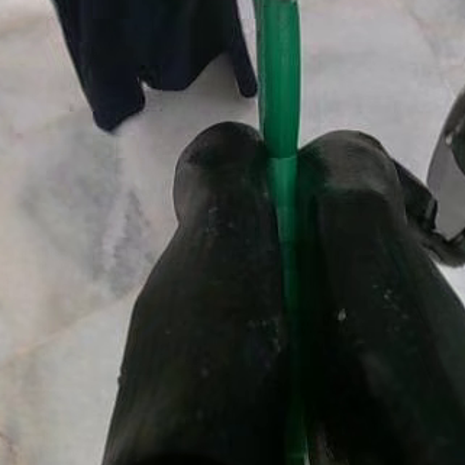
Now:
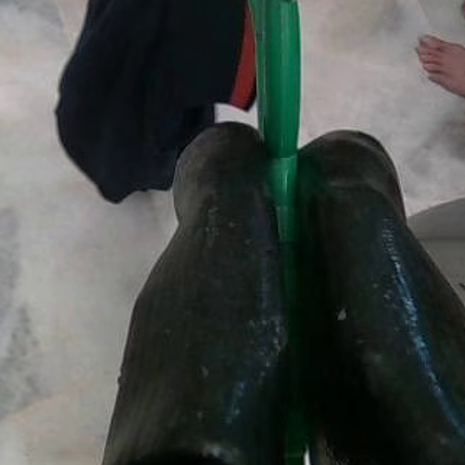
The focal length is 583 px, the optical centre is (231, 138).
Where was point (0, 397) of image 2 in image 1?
[124, 272]
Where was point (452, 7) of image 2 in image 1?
out of view
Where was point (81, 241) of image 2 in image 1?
[177, 123]
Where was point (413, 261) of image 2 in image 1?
on the gripper
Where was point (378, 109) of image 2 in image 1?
out of view
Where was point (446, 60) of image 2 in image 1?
out of view
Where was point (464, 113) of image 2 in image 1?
out of view
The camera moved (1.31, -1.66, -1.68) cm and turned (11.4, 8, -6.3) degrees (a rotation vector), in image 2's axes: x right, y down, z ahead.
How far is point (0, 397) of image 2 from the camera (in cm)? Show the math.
Match in image 1: (124, 272)
Lens distortion: small
Corrected for the turn = (124, 272) rotated by (-11.4, -8, 6.3) degrees = (4, 391)
Disparity in y = 391 - 397 = -6 px, too small to triangulate
Depth by eye ≈ 68.6 cm
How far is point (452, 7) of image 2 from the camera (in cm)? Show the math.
Match in image 1: out of view, so can't triangulate
Depth by eye ≈ 108.5 cm
